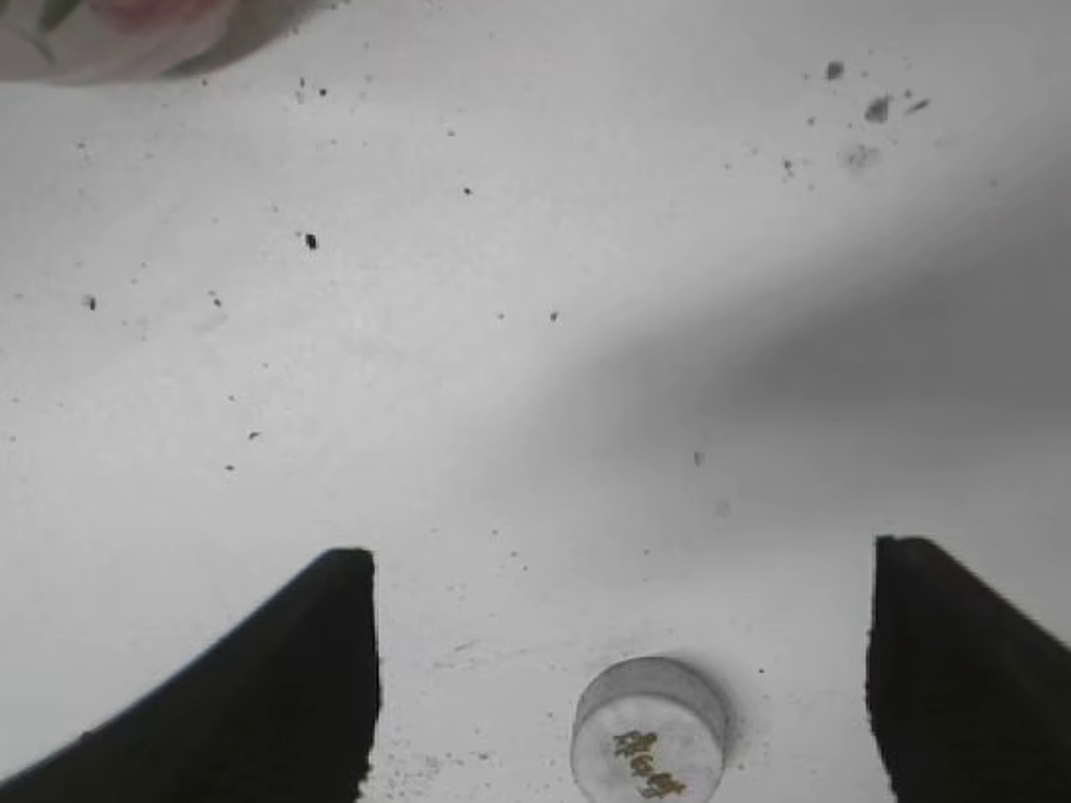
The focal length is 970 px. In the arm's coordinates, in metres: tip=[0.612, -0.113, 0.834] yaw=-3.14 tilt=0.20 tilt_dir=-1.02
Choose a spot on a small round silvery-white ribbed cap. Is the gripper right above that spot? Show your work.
Small round silvery-white ribbed cap: at (645, 740)
Going straight down, the gripper lands at: (652, 474)
Offset right in the picture ≈ 0.000 m
Offset up in the picture ≈ -0.048 m
Picture right, in the arm's axes = (cos(yaw), sin(yaw)) = (cos(-3.14), sin(-3.14)) = (-1.000, -0.002)
Picture up, in the arm's axes = (-sin(yaw), cos(yaw)) = (0.002, -1.000)
Move = offset right × picture right + offset up × picture up = 0.000 × (-1.000, -0.002) + (-0.048) × (0.002, -1.000) = (0.000, 0.048) m
Goal = tip + move = (0.612, -0.113) + (0.000, 0.048) = (0.612, -0.065) m
Distance to move = √(0.000² + 0.048²) = 0.048 m
Lined up (within 0.02 m)? 0.048 ≥ 0.02, so no
